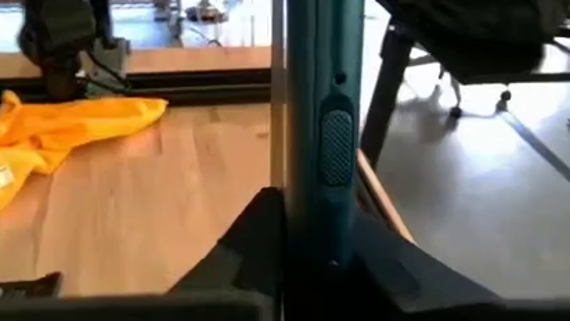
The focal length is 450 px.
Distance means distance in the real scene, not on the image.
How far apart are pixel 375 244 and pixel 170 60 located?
0.74 metres

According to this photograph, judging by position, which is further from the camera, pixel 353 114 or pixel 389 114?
pixel 389 114

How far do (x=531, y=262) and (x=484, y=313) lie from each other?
5.950 feet

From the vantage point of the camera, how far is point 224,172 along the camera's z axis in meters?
0.58

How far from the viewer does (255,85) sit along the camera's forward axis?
720 millimetres

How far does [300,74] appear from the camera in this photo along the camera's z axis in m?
0.07

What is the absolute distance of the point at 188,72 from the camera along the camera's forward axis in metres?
0.72

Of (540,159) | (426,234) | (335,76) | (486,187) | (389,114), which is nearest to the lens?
(335,76)

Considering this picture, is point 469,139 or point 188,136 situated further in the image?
point 469,139

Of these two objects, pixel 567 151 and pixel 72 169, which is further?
pixel 567 151

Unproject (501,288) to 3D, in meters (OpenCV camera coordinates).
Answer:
(0.701, 0.412, 1.506)

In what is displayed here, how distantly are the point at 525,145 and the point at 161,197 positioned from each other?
206.6cm

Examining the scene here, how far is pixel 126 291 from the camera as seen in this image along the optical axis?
43.5cm

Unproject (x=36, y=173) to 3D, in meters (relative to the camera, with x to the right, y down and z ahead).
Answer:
(-0.303, 0.016, 0.535)

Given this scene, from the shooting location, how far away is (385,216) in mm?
528

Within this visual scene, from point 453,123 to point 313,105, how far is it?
2325 mm

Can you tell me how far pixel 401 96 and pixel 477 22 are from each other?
4.757 feet

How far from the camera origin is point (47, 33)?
21.03 inches

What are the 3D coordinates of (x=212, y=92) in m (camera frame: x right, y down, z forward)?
(-0.114, -0.108, 0.695)

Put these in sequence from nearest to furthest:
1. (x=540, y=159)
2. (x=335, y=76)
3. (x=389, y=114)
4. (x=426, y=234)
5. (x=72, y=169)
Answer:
(x=335, y=76), (x=72, y=169), (x=389, y=114), (x=426, y=234), (x=540, y=159)

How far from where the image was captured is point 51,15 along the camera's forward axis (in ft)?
1.73

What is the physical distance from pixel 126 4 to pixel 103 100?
2.35 metres

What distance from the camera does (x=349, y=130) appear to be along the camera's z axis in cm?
7.3
